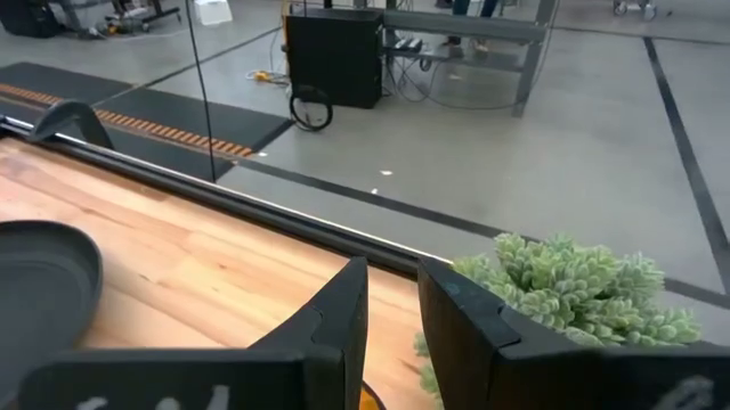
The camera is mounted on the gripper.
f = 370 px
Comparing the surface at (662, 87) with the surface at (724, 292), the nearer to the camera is the surface at (724, 292).
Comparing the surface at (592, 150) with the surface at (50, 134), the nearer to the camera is the surface at (50, 134).
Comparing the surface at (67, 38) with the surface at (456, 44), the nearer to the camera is the surface at (456, 44).
